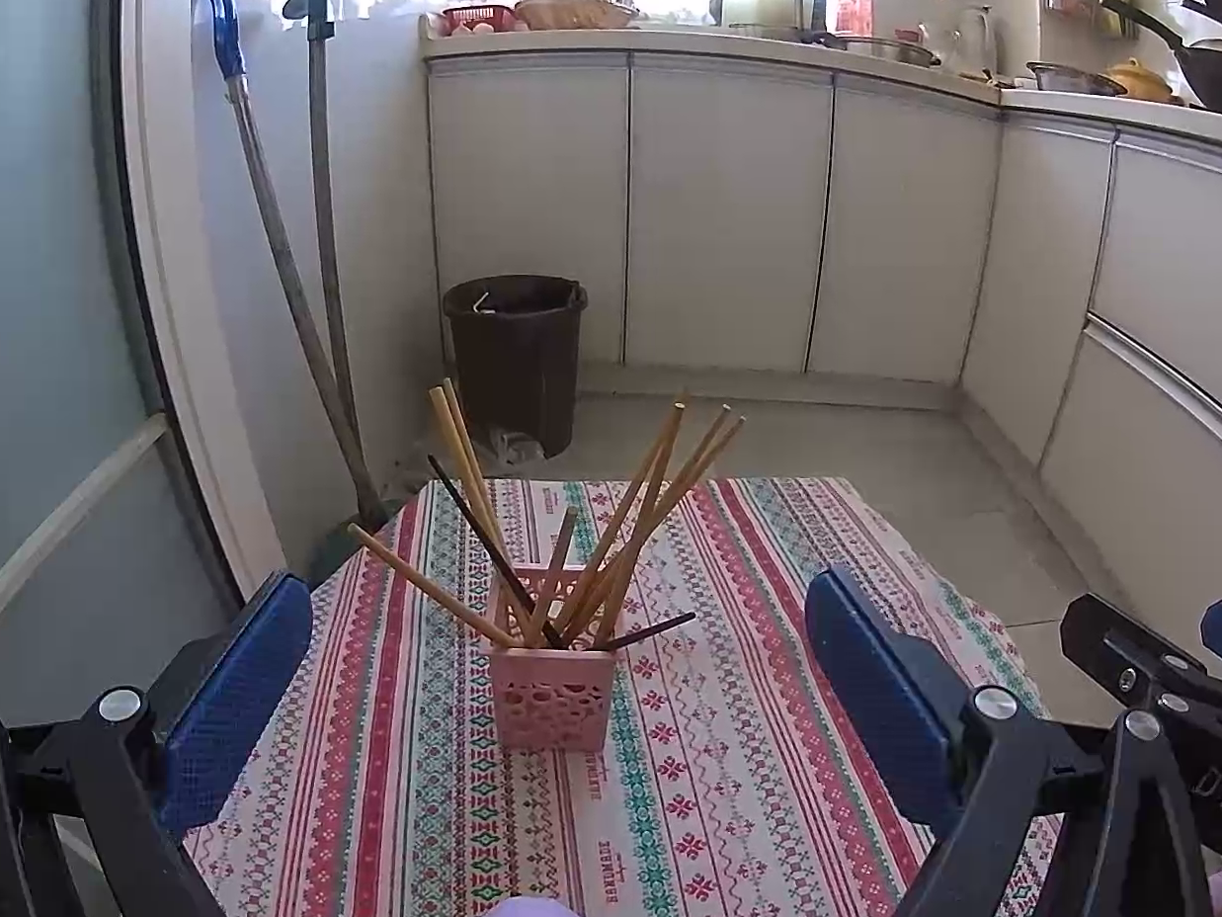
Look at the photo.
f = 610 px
- Depth of the dark waste bin from the viewer? Measure in cm. Just the number.
= 99.6
- Check whether the dark waste bin measures more than 31 centimetres from side to side.
= no
- Give the depth of the patterned cloth relative to the camera. Measure in cm. Just the number.
= 27.6
